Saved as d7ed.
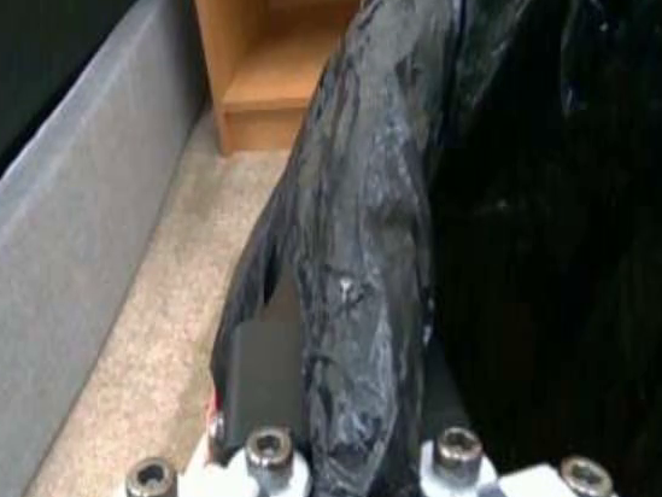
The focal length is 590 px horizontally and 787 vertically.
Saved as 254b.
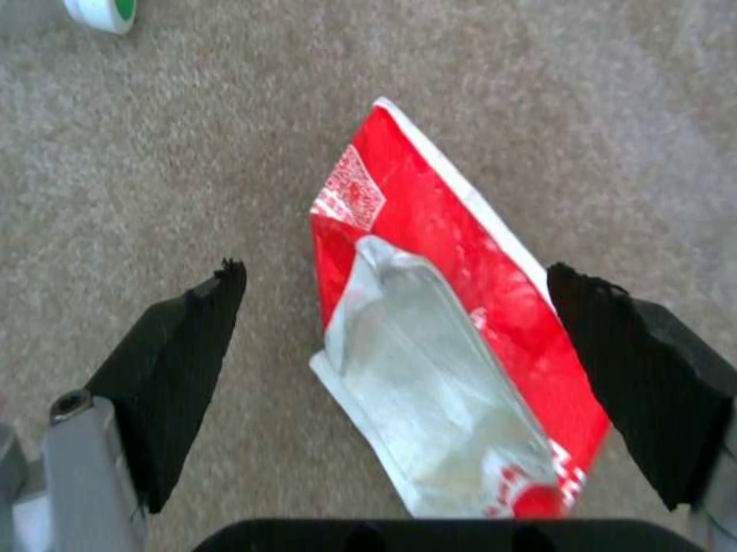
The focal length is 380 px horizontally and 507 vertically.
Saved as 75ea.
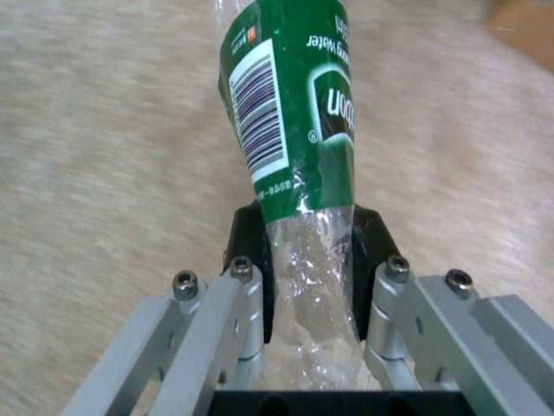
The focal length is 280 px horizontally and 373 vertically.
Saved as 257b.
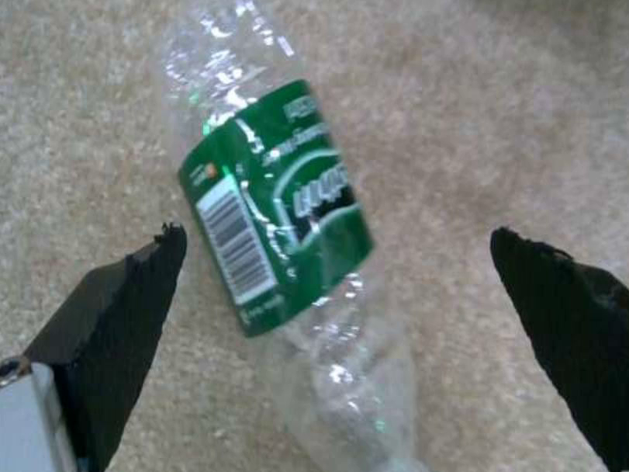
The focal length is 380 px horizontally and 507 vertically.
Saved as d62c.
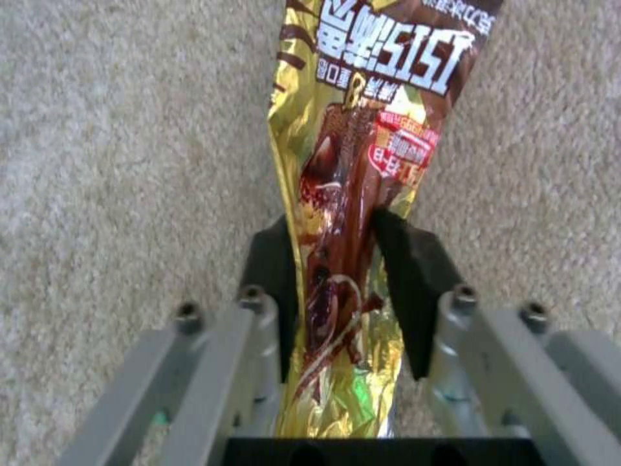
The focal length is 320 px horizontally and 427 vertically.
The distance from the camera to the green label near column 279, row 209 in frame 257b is 13.0cm.
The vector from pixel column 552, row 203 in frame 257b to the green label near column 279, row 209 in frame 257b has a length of 21.0cm.
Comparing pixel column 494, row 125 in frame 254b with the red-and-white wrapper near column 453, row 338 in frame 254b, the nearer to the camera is the red-and-white wrapper near column 453, row 338 in frame 254b.
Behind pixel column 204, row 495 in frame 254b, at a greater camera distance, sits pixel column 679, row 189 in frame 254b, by 4.7cm.
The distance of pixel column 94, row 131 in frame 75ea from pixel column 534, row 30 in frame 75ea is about 44.0cm.
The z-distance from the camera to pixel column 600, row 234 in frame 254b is 20.6cm.
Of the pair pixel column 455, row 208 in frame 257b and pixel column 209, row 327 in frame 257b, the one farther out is pixel column 455, row 208 in frame 257b.
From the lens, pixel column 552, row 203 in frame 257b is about 25.2cm away.
